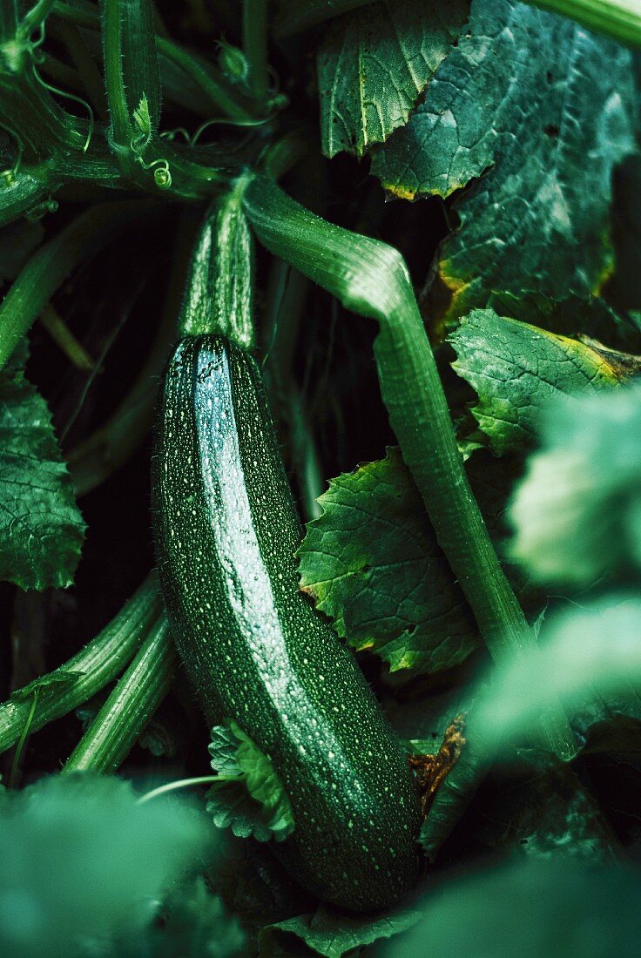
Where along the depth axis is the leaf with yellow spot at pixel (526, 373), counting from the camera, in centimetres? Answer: 52.6
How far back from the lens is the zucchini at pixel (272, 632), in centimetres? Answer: 49.9
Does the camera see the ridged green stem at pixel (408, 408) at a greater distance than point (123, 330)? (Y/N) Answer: N
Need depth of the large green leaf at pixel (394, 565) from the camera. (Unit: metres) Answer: 0.530
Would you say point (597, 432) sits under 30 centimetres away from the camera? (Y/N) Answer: N
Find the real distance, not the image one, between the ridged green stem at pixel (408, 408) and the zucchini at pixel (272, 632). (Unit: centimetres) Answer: 9.8
